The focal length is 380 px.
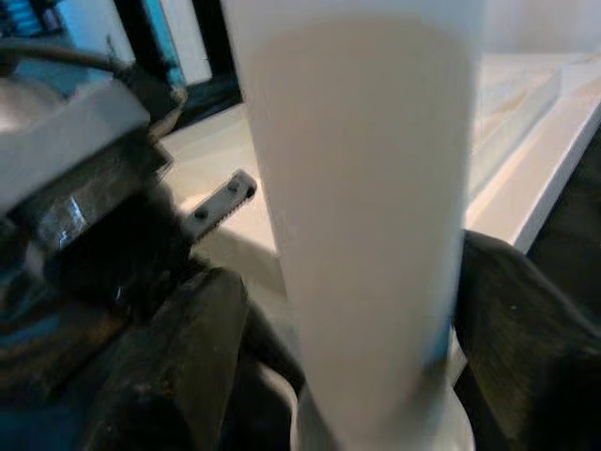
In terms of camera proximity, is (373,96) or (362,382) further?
(362,382)

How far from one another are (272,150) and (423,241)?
31 mm

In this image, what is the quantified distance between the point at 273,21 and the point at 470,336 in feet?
0.210

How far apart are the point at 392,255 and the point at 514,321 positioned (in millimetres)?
22

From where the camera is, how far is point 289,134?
61 mm

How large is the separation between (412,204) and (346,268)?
0.016m

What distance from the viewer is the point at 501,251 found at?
73 mm

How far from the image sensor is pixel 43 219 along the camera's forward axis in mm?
88

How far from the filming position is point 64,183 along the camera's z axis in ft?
0.297

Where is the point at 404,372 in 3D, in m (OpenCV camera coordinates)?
(0.022, 0.032, 0.079)

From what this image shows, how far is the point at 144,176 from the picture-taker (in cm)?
10.0

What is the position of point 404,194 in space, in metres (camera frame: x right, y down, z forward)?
(0.017, -0.004, 0.063)

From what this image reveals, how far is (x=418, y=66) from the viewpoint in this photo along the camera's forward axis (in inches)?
2.24

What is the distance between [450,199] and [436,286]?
0.017m

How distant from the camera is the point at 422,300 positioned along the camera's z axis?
73mm

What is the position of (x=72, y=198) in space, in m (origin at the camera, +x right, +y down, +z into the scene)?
(-0.054, -0.005, 0.091)

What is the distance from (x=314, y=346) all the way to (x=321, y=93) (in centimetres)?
5.2

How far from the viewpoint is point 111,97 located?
0.099m

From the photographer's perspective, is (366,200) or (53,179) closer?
(366,200)

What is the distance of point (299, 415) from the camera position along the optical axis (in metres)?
0.102
